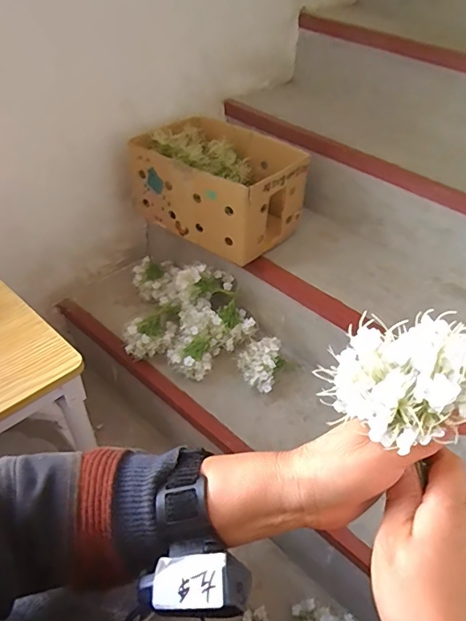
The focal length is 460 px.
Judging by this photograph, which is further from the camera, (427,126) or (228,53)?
(228,53)

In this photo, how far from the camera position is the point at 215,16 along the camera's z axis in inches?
42.73

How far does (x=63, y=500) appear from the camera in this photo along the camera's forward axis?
0.309 m

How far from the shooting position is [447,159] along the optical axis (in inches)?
39.14

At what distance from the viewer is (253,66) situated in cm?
122.5

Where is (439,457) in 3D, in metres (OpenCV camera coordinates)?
(0.136, 0.097, 0.289)

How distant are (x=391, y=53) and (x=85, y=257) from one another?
87.5 cm

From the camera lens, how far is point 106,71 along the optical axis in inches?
39.45

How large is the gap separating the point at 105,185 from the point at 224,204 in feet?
1.013

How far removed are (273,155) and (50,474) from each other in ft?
2.747

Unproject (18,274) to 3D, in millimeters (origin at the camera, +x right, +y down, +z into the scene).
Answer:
(-427, -71, 951)

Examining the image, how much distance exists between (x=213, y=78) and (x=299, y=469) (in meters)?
1.139

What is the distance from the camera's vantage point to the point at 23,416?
600 millimetres

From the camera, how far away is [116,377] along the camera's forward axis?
1.033m

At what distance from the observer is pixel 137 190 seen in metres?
0.997

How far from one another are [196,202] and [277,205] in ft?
0.542

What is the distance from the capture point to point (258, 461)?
305mm

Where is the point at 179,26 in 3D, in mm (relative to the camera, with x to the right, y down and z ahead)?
(-116, -626, 1041)

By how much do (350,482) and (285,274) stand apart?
70.1 centimetres

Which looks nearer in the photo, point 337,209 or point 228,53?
point 337,209

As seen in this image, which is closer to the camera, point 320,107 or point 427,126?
point 427,126

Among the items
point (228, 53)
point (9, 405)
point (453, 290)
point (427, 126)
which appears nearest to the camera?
point (9, 405)

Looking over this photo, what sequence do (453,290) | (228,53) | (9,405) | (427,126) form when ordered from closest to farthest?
(9,405)
(453,290)
(427,126)
(228,53)
